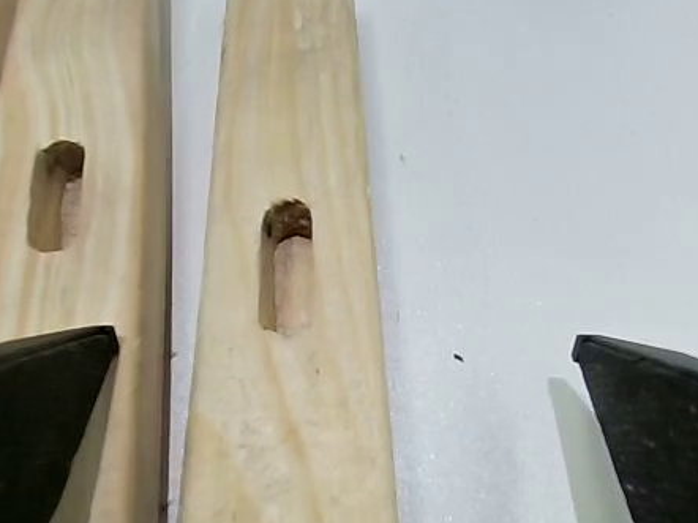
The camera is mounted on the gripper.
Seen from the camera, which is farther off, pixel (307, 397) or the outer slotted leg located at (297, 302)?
the outer slotted leg located at (297, 302)
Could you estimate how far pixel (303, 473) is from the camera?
7.6 centimeters
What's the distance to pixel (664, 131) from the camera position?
14.4 centimeters
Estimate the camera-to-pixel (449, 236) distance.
12.6 centimeters
